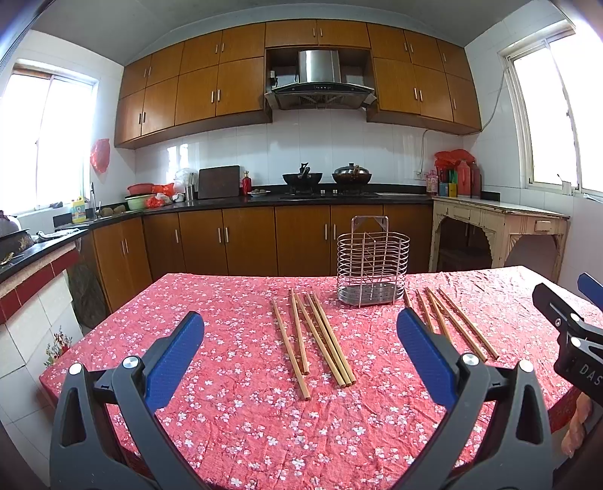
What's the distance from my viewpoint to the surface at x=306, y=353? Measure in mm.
314mm
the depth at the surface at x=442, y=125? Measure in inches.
66.5in
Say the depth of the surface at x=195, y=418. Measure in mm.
184mm
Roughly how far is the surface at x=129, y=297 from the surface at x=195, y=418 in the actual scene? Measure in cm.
170.7cm
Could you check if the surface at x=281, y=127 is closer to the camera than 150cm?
no
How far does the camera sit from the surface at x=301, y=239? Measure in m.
1.609m
